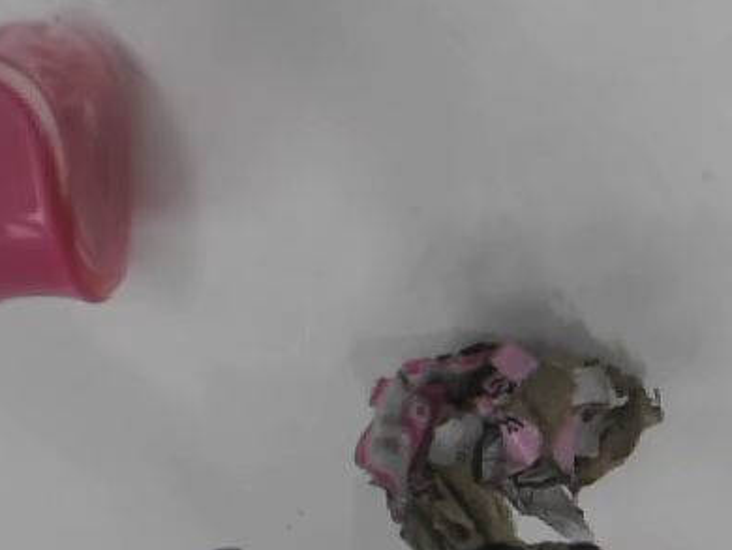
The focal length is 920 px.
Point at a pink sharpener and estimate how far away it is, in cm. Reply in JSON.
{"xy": [30, 160], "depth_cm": 12.0}
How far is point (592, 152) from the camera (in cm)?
15.5
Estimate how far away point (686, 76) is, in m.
0.15
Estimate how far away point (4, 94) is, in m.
0.12
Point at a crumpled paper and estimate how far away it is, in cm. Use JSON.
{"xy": [500, 457], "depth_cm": 15.7}
